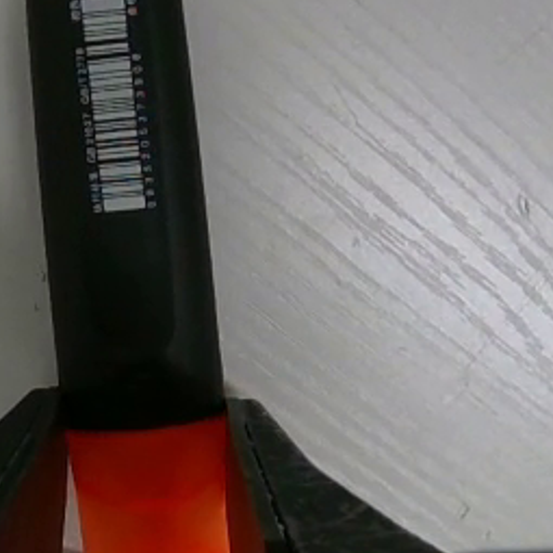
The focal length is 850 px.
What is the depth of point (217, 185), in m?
0.14
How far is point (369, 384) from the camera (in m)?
0.15
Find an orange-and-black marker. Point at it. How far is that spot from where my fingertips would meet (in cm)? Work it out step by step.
Where the fingertips would meet: pixel (146, 412), depth ≈ 14.9 cm
Orange-and-black marker: pixel (109, 42), depth ≈ 13.1 cm
Forward = object depth - fingertip depth = 13.1 - 14.9 = -1.8 cm
Right of the fingertips ≈ -0.5 cm
Down from the fingertips ≈ -5.9 cm
Total distance = sqrt(forward^2 + right^2 + down^2) = sqrt((-1.8)^2 + (-0.5)^2 + (-5.9)^2) = 6.2 cm
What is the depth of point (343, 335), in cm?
15.0
